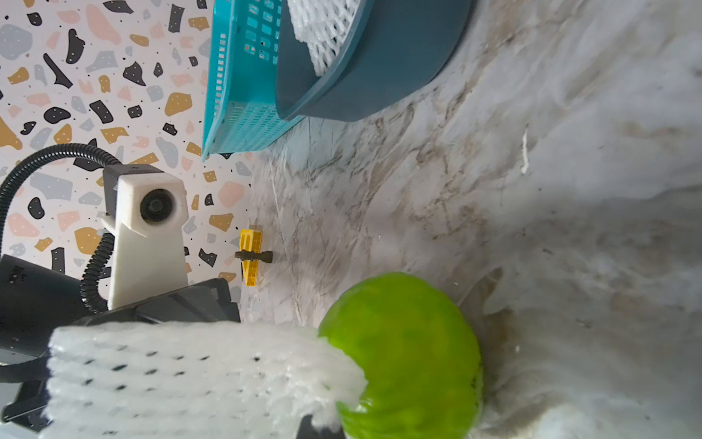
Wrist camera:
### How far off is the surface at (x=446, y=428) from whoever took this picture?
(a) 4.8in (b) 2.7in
a

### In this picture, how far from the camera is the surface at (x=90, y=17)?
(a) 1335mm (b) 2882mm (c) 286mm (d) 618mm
d

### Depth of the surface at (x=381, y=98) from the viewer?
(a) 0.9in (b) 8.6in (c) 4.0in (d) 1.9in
b

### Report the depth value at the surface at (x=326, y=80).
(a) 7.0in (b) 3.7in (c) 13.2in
a

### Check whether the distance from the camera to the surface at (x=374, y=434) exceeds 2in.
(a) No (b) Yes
b

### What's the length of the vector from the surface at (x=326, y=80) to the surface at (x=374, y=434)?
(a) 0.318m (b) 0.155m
b

